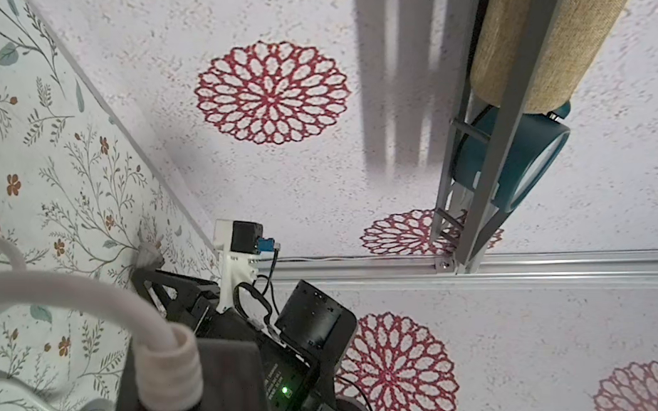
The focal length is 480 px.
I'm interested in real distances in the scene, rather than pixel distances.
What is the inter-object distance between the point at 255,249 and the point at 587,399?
623mm

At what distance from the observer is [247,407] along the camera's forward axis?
0.288ft

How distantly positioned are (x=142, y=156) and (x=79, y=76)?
0.427ft

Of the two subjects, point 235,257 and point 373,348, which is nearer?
point 235,257

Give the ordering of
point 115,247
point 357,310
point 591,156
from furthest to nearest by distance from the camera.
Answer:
point 357,310 > point 591,156 > point 115,247

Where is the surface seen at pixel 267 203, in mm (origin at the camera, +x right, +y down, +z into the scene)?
(-100, -4, 731)

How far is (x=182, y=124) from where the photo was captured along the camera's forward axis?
54.9 centimetres

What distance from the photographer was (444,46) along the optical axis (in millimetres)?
476

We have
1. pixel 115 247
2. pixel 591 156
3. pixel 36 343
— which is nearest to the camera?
pixel 36 343

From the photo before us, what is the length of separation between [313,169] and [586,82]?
0.964 ft

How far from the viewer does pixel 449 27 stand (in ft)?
1.495

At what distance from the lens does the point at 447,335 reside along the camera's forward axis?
2.922 ft

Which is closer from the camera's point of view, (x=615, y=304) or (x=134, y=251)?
(x=134, y=251)

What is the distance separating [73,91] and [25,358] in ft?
0.710

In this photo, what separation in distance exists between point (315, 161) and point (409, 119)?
5.10 inches

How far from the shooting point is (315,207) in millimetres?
747

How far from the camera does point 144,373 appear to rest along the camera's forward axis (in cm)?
8.1

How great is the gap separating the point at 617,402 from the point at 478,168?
56.6cm

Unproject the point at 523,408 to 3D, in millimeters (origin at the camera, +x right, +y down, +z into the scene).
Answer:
(280, 291, 839)

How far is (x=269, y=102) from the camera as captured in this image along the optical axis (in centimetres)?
52.9

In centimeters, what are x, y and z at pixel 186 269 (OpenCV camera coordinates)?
(-19.2, 8.0, 61.6)

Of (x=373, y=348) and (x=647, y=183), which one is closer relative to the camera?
(x=647, y=183)

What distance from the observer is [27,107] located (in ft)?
1.052
